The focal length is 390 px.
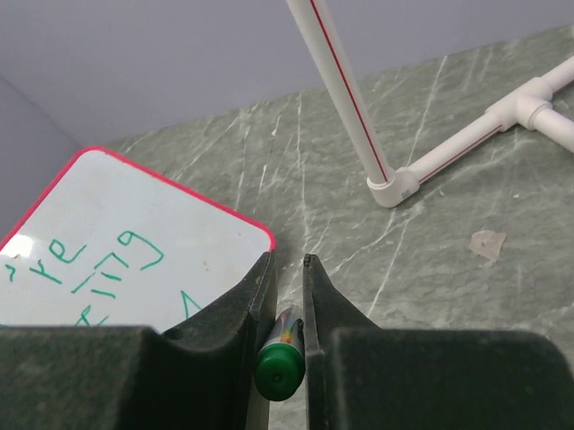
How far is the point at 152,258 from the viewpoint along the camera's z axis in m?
0.46

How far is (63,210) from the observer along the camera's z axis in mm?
472

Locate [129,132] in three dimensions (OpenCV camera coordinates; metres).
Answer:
(-0.345, -0.182, 0.868)

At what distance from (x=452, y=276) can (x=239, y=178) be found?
1.172 ft

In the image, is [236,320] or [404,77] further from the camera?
[404,77]

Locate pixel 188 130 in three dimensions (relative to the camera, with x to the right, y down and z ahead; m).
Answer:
(-0.193, -0.167, 0.775)

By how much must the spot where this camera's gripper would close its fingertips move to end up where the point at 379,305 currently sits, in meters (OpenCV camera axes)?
(0.095, 0.077, 0.252)

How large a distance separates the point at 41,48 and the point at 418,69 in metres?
0.66

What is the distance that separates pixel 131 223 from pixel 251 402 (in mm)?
428

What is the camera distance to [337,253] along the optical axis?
461mm

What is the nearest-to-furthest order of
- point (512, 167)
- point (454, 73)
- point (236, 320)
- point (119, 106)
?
point (236, 320) < point (512, 167) < point (454, 73) < point (119, 106)

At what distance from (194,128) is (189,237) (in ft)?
1.20

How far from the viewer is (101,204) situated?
47.8 centimetres

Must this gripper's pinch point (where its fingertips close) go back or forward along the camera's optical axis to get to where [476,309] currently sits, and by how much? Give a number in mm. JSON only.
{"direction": "forward", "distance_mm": 207}

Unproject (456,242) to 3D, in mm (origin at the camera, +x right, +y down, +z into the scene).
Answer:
(179, 29, 403)

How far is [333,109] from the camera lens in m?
0.62

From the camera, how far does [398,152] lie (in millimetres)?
506

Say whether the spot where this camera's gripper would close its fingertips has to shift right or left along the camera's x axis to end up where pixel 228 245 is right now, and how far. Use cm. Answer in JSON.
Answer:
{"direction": "left", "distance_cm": 7.1}

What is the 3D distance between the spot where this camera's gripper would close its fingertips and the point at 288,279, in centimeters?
32.8

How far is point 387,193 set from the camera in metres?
0.43

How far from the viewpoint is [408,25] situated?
54.8 cm

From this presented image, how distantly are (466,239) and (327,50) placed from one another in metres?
0.24

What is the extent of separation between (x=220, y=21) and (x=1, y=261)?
442mm

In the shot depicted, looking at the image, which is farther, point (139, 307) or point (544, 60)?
point (544, 60)

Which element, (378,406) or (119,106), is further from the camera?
(119,106)

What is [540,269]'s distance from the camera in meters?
0.35

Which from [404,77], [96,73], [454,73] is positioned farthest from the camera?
[96,73]
